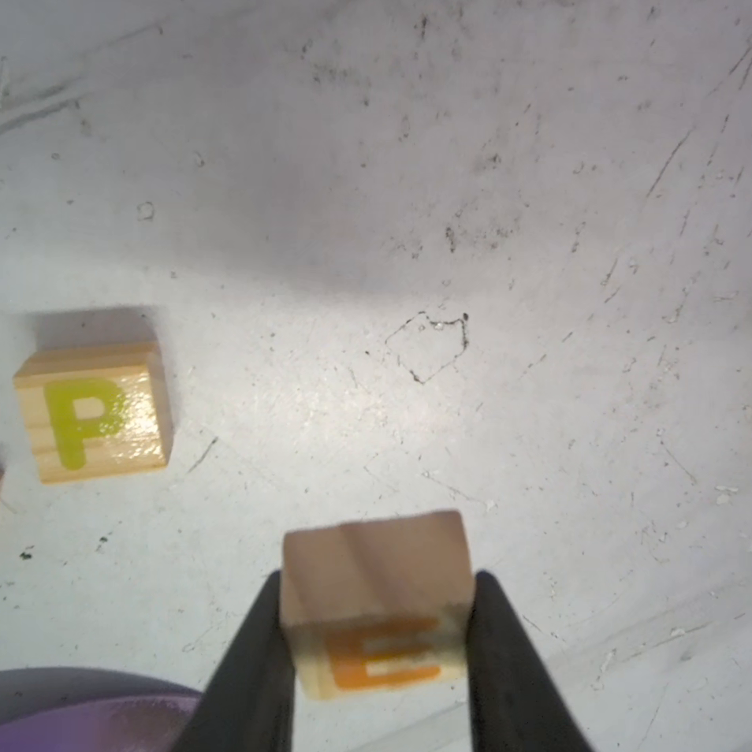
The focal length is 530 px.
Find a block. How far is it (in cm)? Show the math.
Pixel: (379, 586)
Edge pixels: (281, 618), (474, 592)
Size in pixels = sqrt((474 - 281)**2 + (618 - 592)**2) = 195 px
True size ~ 3.0 cm
Depth = focal length * true size / size in pixels = 530 * 3.0 / 195 = 8.2 cm
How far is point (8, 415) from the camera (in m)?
0.141
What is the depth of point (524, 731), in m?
0.062
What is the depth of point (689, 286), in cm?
17.2
